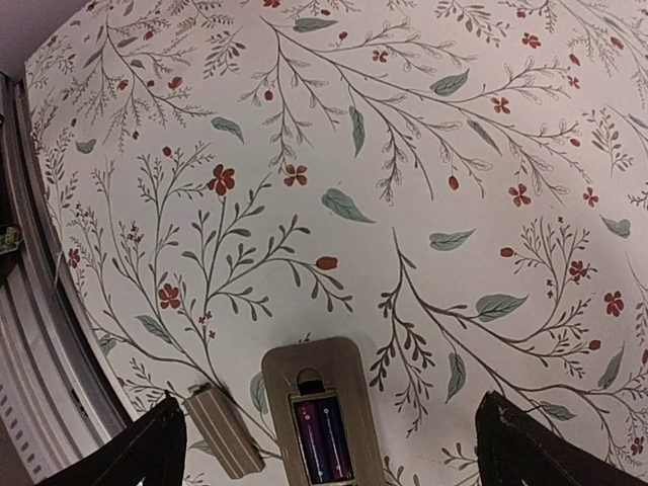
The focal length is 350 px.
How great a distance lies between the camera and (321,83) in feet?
0.69

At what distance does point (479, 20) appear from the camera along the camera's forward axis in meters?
0.21

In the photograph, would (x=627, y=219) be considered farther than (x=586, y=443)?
Yes

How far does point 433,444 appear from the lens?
0.16m

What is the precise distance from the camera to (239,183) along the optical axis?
19.9 cm

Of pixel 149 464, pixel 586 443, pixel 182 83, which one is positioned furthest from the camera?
pixel 182 83

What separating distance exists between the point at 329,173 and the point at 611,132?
8.14 inches

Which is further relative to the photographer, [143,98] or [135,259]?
[143,98]

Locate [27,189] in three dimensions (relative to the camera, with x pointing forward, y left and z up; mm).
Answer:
(229, 269, 46)

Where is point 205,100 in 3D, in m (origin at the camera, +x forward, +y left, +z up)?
(0.217, 0.084, 0.097)

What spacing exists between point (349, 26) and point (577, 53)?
185 millimetres

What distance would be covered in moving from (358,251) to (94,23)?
1.217 feet

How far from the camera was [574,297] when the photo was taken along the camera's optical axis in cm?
16.3

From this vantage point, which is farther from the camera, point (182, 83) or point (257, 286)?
point (182, 83)

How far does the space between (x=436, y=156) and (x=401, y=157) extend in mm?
21

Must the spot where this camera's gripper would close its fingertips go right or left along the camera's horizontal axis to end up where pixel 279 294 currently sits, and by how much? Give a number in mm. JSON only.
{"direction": "left", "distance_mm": 26}

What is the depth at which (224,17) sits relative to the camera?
235 mm

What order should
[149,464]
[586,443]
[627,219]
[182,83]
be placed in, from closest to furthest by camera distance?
[149,464]
[586,443]
[627,219]
[182,83]

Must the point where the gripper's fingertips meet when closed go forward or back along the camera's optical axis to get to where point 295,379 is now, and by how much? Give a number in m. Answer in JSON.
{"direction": "forward", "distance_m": 0.061}

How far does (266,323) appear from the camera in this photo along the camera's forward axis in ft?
0.59

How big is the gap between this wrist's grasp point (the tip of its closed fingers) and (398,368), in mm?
84

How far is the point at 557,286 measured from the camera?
16.6cm

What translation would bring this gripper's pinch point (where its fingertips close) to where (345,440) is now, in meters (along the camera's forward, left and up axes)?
(0.052, -0.008, -0.043)

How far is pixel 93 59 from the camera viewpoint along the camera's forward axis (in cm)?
24.9

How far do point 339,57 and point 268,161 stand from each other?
0.294 ft

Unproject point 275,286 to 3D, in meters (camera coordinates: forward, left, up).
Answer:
(0.184, 0.027, -0.025)

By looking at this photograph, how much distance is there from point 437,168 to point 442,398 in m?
0.13
